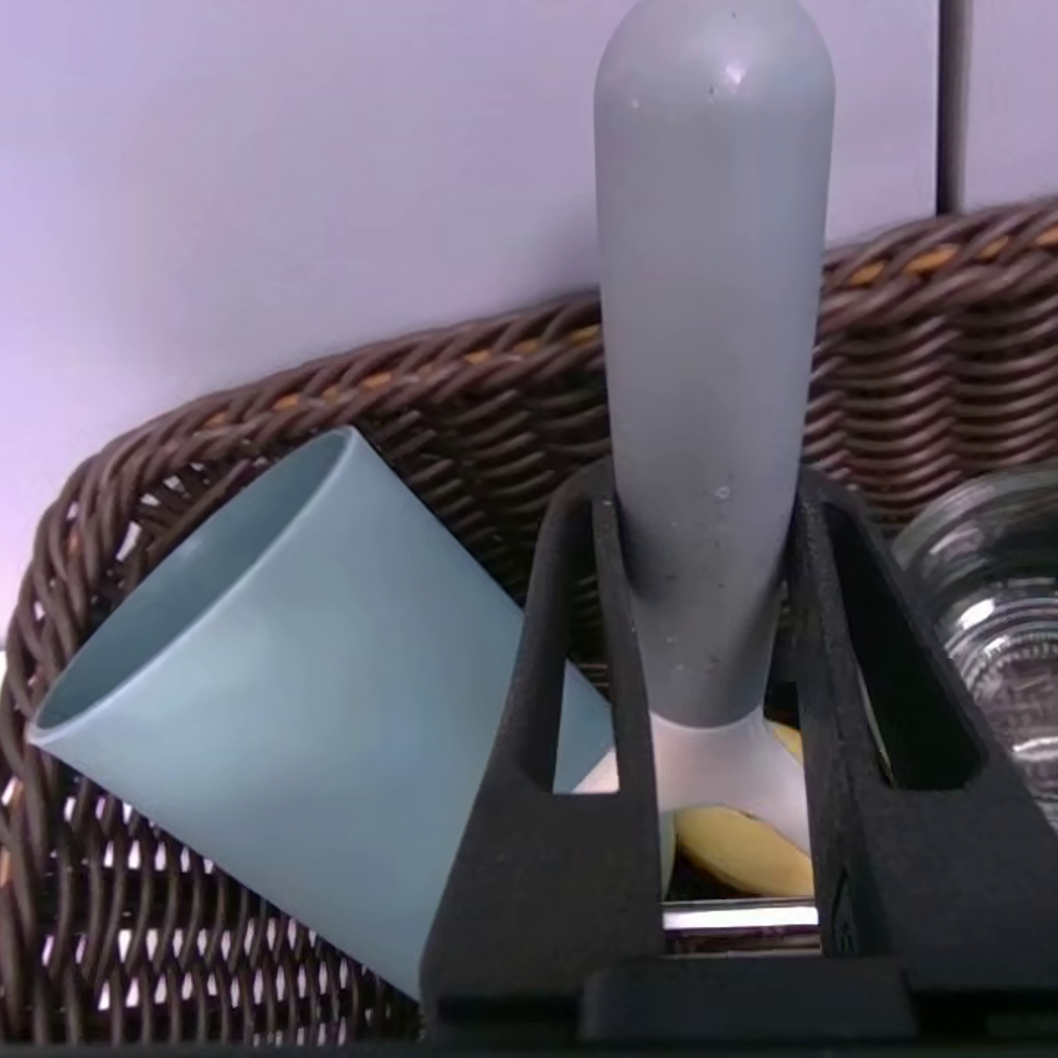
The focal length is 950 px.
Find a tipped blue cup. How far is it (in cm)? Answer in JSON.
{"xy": [281, 691], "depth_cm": 13.8}
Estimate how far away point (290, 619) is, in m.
0.138
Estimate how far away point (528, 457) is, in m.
0.192
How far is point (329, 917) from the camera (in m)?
0.161
